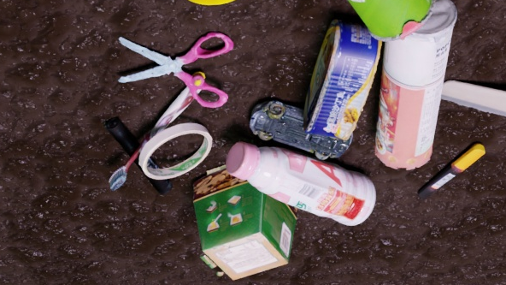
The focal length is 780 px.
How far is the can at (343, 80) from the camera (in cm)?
83.4
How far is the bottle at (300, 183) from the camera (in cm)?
93.8
